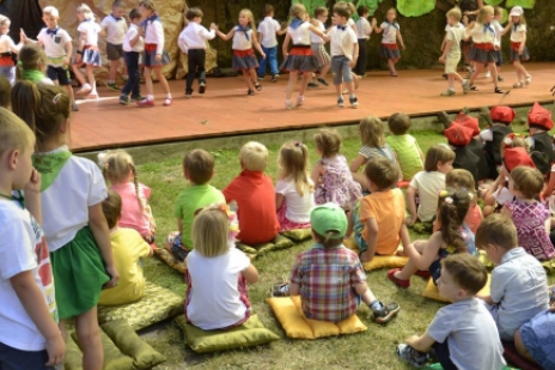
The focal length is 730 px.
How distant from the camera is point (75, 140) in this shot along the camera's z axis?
26.8ft

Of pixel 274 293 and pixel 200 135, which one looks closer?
pixel 274 293

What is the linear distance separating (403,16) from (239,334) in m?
13.1

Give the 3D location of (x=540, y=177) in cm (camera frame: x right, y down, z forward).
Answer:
(180, -5, 489)

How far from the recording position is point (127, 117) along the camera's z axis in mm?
9617

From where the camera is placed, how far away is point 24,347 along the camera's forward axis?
2.55m

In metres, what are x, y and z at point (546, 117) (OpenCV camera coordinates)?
(2.49, -0.62, 6.59)

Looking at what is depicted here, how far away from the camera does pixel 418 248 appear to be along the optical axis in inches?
194

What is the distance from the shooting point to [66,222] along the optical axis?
309 cm

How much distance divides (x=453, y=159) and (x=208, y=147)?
3.33 meters

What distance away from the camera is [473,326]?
3364mm

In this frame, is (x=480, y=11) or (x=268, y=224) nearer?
(x=268, y=224)

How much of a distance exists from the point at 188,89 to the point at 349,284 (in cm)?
774

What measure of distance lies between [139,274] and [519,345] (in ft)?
7.34

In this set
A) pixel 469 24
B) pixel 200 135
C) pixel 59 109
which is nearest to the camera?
pixel 59 109

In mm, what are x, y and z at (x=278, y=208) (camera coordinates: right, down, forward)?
(8, 194, 5934)

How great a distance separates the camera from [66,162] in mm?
3076

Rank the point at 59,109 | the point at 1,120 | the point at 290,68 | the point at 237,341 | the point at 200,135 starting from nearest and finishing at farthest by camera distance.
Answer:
the point at 1,120 → the point at 59,109 → the point at 237,341 → the point at 200,135 → the point at 290,68

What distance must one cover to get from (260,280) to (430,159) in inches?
65.9

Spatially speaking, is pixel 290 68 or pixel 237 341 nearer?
pixel 237 341

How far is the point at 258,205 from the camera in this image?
537 cm

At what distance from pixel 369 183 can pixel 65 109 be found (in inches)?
103

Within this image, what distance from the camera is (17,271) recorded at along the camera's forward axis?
241cm
